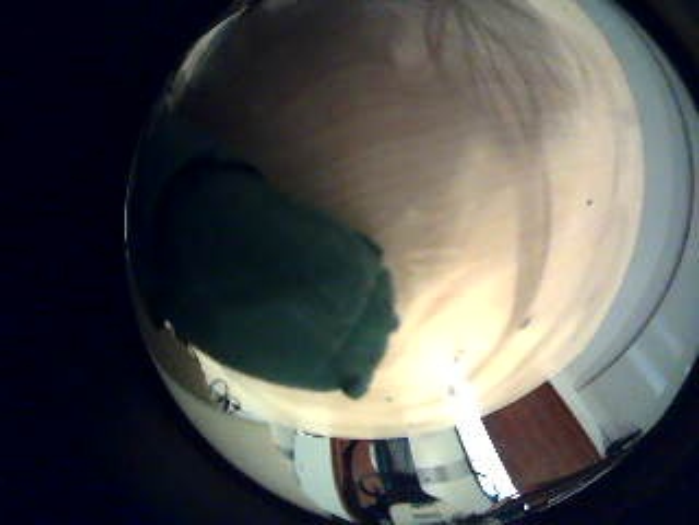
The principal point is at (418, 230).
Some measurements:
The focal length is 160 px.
Q1. Estimate the real-world distance between the surface at column 433, row 335 and the surface at column 429, row 99. In cm, please. Leave out the unit.
A1. 6.7

Q2. Estimate the distance that separates the surface at column 475, row 292 and the surface at column 409, row 222. In cm, please. Leave out the unit.
A2. 3.0

Q3. Say which is nearer to the lens: the surface at column 328, row 134 or the surface at column 433, row 335.
A3. surface at column 328, row 134

